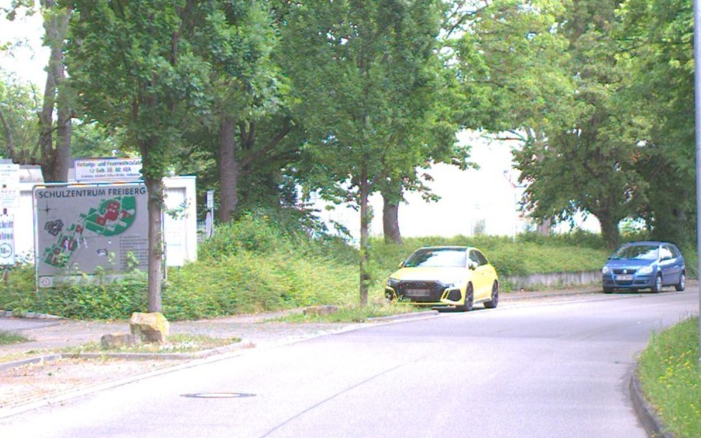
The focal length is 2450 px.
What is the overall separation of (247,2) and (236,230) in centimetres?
2339

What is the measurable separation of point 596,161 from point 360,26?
3062cm

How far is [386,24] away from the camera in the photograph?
48.7m

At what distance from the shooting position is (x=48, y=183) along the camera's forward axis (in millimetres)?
59947

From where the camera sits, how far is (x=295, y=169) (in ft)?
232

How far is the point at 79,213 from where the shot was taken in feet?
158

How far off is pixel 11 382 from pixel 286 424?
6210 millimetres

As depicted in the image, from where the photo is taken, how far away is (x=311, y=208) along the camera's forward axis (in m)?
68.3

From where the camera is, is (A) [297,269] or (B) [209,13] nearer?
(B) [209,13]

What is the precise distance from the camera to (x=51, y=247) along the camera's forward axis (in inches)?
2364

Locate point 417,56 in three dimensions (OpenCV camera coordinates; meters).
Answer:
(1.34, -3.24, 49.18)

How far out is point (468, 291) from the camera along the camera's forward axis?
173ft

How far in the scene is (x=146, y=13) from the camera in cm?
3428

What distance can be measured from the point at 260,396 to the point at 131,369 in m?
5.19

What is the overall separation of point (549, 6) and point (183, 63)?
36537 mm

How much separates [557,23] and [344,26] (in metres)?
23.2

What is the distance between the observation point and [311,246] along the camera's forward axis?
58623 mm

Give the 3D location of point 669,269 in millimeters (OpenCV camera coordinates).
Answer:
(9126, 1440, 69979)

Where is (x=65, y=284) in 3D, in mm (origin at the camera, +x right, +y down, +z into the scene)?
(-5620, 1274, 48204)
